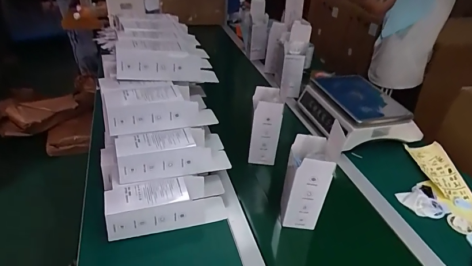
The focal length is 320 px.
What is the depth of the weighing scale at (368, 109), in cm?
101.8
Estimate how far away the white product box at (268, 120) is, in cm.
85.3
